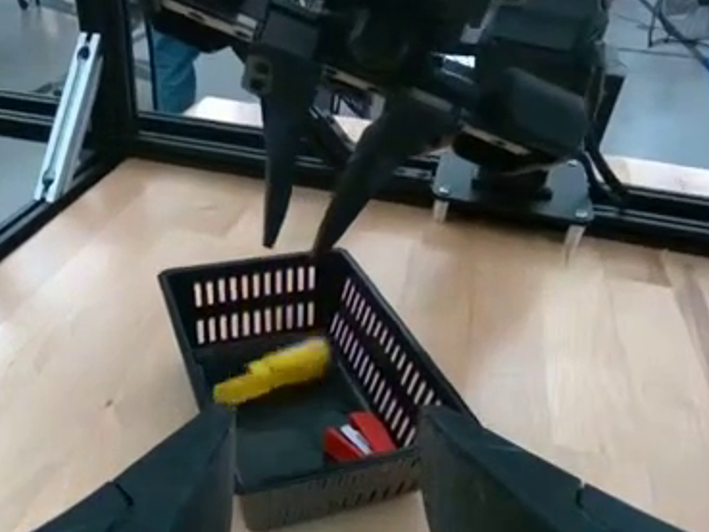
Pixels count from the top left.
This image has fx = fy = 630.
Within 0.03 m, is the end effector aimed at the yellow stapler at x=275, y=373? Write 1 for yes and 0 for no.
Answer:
0
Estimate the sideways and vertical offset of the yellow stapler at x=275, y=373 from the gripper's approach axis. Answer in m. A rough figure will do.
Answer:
Move 0.01 m to the left and 0.09 m down.
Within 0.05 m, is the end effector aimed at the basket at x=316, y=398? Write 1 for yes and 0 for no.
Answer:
0
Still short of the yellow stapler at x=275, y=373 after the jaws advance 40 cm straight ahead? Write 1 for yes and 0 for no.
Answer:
0
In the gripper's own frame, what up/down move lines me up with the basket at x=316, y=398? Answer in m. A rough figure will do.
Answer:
The gripper's vertical error to the basket at x=316, y=398, expressed in its own frame, is 0.10 m down.
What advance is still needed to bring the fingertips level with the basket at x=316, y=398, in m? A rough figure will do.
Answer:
The basket at x=316, y=398: 0.21 m.
